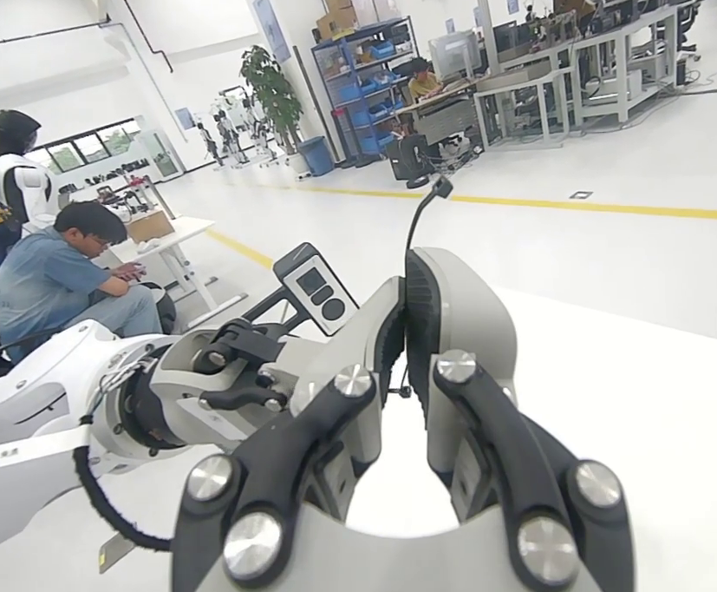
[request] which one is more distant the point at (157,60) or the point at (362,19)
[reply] The point at (157,60)
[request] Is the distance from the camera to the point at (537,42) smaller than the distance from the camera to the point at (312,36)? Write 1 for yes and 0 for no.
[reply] 1
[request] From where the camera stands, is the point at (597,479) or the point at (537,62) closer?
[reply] The point at (597,479)
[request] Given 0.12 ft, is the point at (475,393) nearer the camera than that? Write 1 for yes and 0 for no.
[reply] 0
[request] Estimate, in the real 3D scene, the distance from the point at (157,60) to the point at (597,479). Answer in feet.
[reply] Roughly 26.3 ft
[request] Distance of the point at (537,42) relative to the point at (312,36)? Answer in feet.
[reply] Roughly 8.9 ft
